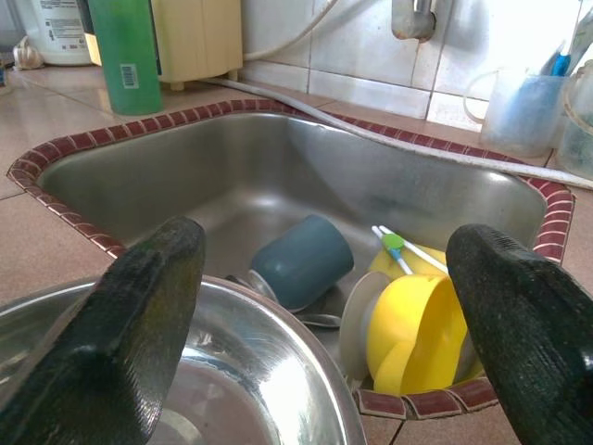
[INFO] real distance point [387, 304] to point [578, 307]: 231 millimetres.
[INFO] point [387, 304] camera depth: 285 millimetres.
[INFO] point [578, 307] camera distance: 62 millimetres.
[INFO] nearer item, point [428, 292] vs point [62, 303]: Point [62, 303].
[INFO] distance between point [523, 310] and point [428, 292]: 212 millimetres.
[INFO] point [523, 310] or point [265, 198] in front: Point [523, 310].
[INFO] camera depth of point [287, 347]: 134 millimetres.
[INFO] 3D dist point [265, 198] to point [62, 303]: 420 millimetres.
